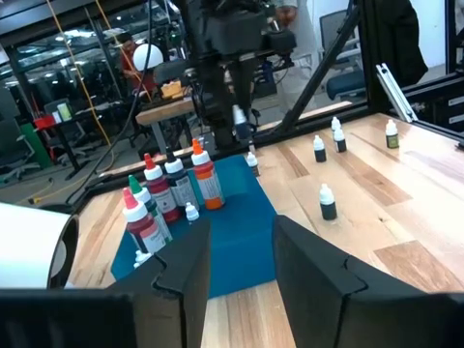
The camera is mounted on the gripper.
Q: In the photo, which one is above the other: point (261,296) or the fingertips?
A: In the photo, the fingertips are above point (261,296).
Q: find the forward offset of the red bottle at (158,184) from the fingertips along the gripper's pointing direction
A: Moving straight along its axis, the tool tip reaches the level of the red bottle at (158,184) after 0.353m.
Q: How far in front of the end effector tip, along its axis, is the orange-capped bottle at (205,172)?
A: Moving straight along its axis, the tool tip reaches the level of the orange-capped bottle at (205,172) after 0.365m.
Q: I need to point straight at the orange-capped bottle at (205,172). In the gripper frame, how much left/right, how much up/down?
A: In the end effector's frame, pointing the fingers straight at the orange-capped bottle at (205,172) calls for a shift of 0.027m left and 0.105m down.
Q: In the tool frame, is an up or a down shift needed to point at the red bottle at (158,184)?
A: In gripper coordinates, pointing straight at the red bottle at (158,184) requires the gripper to move down.
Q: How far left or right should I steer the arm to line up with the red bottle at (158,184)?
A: Centering the tool tip on the red bottle at (158,184) calls for a sideways translation of 0.100m left.
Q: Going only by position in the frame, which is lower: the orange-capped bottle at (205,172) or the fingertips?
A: In the frame, the fingertips appear lower than the orange-capped bottle at (205,172).
